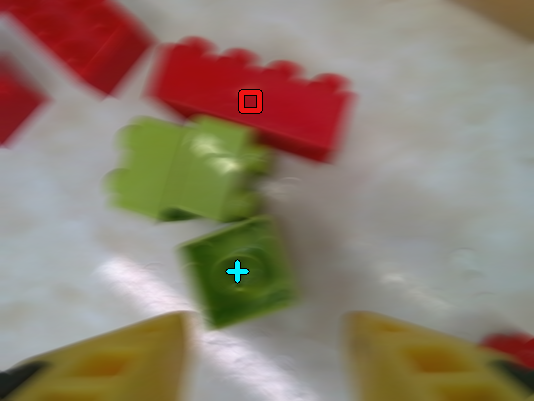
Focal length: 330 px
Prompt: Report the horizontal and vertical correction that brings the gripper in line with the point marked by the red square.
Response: 6 mm to the left and 57 mm up

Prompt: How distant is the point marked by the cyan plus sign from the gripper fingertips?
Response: 34 mm

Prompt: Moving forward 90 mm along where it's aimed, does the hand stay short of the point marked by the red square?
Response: nope

